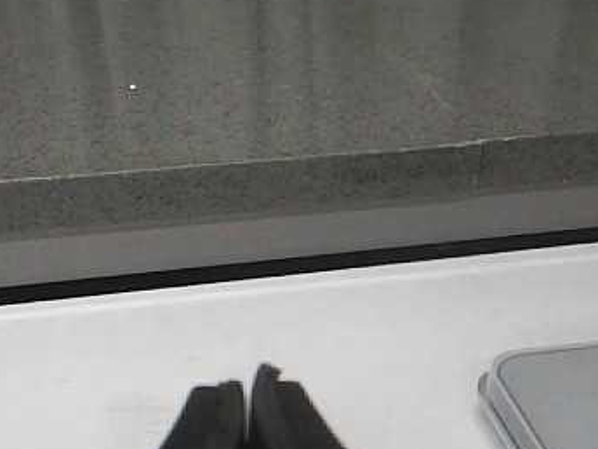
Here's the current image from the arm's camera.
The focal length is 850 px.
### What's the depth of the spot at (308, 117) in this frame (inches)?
That's 25.4 in.

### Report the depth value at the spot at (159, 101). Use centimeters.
Depth: 66.7 cm.

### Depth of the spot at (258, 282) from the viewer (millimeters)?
Estimated at 620 mm.

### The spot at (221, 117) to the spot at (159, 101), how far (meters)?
About 0.060 m, straight-line.

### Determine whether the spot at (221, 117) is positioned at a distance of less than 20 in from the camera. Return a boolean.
false

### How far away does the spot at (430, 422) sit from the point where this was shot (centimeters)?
It's about 49.7 cm away.

